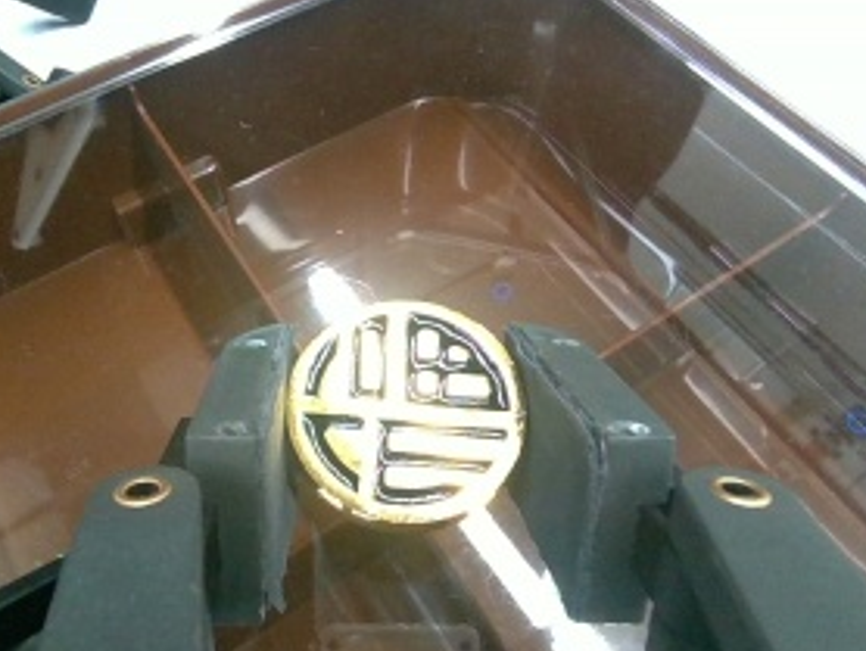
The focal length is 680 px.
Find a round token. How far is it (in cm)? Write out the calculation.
Location: (403, 418)
Edge pixels: (406, 300), (406, 521)
Apparent size = 521 - 300 = 221 px
Physical size ~ 3.1 cm
Distance = focal length * physical size / apparent size = 680 * 3.1 / 221 = 9.5 cm
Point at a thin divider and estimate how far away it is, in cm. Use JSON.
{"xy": [200, 219], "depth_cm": 17.3}
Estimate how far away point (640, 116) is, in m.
0.190
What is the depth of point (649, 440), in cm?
7.3
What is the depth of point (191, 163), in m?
0.203
